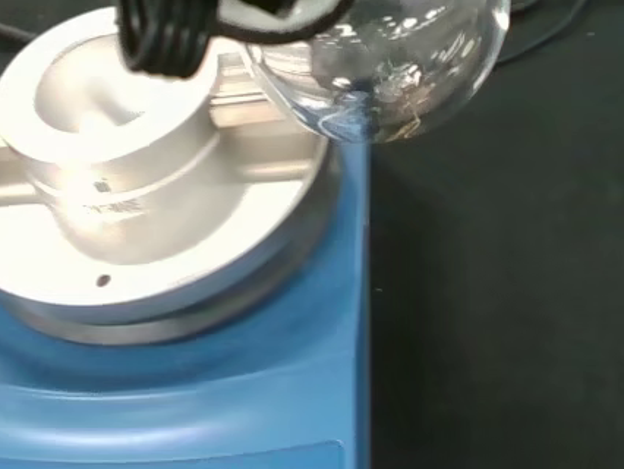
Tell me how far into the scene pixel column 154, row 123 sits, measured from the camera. approx. 0.284 metres
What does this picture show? It shows a close view of a clear, rounded glass vessel beside a silvery metal fixture on a blue device, against a dark surface.
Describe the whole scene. A blue device with a round, silvery metal piece on top fills the left side, and the metal piece has a raised, hollow section. A clear, rounded glass vessel and some black parts appear at the top. The surface to the right is dark, with thin cables near the upper edge.
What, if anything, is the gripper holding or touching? A clear, rounded glass vessel hangs at the top and may be held by the gripper, but the grip itself isn't clearly visible.
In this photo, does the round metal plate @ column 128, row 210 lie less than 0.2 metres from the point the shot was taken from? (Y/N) N
